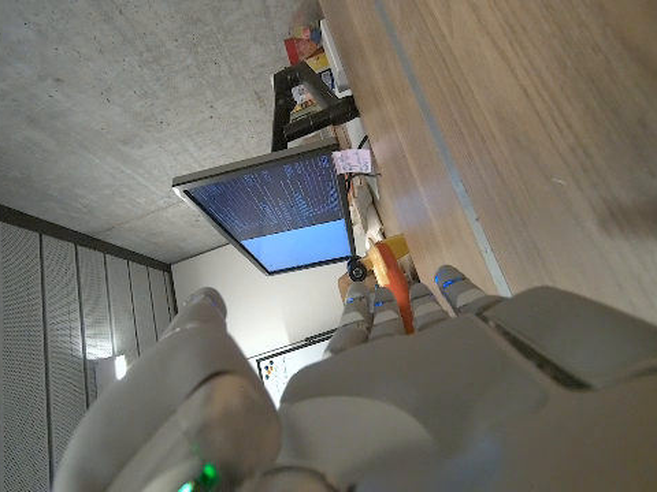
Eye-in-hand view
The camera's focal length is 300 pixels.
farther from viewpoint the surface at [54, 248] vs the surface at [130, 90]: the surface at [54, 248]
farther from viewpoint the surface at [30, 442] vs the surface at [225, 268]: the surface at [225, 268]
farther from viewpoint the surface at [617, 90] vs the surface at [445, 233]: the surface at [445, 233]
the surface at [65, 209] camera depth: 1465 millimeters
